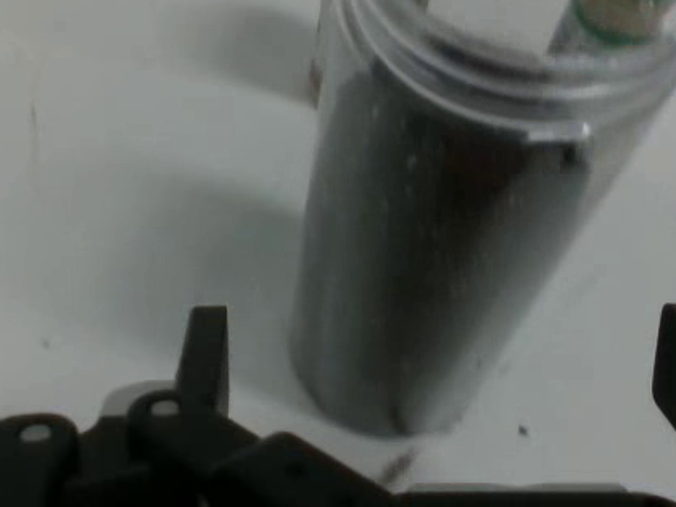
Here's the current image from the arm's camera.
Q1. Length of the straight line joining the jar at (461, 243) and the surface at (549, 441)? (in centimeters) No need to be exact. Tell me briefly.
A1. Estimated: 13 cm.

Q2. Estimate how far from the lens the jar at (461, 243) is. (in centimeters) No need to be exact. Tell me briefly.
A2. 20 cm.

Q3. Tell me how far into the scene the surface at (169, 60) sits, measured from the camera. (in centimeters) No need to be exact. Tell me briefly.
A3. 36 cm from the camera.

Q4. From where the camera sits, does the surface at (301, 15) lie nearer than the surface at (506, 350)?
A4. no

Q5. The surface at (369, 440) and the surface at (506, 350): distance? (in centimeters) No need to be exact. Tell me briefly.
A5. roughly 5 cm

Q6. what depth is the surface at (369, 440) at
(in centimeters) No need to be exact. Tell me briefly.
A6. Somewhere near 30 cm.

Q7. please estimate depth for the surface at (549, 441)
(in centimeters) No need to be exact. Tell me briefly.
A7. Around 30 cm.

